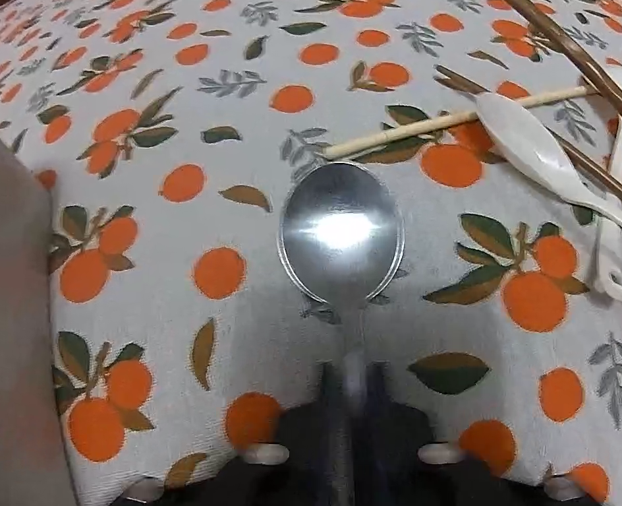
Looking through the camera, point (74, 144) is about 19.8 centimetres away.
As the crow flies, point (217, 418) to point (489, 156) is 15.4 centimetres.
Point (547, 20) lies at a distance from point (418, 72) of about 11.1 centimetres.
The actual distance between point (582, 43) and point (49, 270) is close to 34.9 centimetres.
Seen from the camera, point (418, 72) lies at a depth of 19.4 centimetres.
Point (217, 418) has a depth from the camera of 12.6 centimetres.
